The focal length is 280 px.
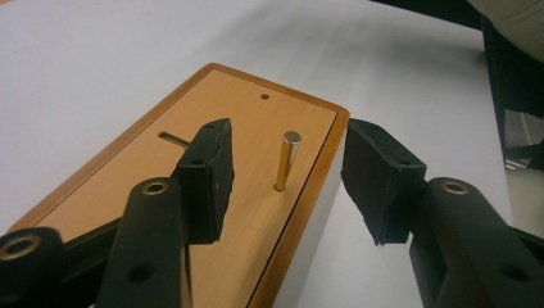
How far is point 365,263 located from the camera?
0.151m

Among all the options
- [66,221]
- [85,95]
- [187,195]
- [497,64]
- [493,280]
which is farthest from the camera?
[497,64]

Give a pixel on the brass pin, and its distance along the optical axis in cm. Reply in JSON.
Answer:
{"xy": [286, 161], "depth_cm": 15.6}

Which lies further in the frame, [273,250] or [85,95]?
[85,95]

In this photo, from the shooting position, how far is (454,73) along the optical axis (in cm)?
30.0

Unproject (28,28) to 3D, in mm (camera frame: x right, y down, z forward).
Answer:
(-243, -125, 276)

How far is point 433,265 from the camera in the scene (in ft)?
0.237

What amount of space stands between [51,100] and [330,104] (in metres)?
0.219

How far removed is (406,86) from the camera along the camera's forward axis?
0.895 feet

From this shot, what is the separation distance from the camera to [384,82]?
0.274m

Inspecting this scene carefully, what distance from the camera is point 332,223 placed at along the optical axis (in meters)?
0.166

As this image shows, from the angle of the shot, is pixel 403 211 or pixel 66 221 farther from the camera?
pixel 66 221

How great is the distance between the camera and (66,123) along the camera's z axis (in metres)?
0.198

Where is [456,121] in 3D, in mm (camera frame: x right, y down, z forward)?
(162, -29, 243)

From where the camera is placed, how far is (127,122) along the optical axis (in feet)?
0.670

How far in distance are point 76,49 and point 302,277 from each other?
0.283 meters

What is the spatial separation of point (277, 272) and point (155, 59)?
22.2cm

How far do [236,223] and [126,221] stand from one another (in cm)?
9.7
